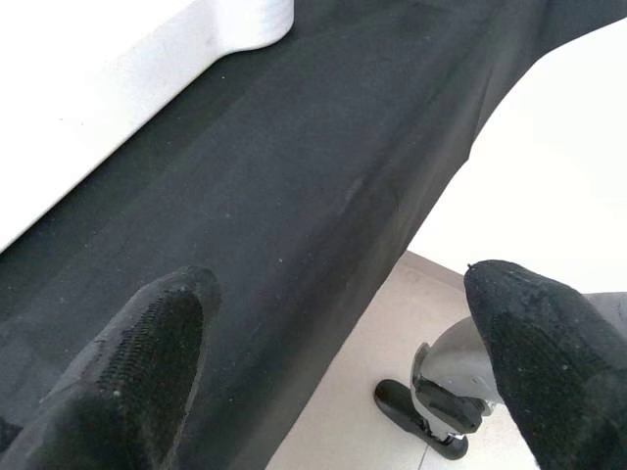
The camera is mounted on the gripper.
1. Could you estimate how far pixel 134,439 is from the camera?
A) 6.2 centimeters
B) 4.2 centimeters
A
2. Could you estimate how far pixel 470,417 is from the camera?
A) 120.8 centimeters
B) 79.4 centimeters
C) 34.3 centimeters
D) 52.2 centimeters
D
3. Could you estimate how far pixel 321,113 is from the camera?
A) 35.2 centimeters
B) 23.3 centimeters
B
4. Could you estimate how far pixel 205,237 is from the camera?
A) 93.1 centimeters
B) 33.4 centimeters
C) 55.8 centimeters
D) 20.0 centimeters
D
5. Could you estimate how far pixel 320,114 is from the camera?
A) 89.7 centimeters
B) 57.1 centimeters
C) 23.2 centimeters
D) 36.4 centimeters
C
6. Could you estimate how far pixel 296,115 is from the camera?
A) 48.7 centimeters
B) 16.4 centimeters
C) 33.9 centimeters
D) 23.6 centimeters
D
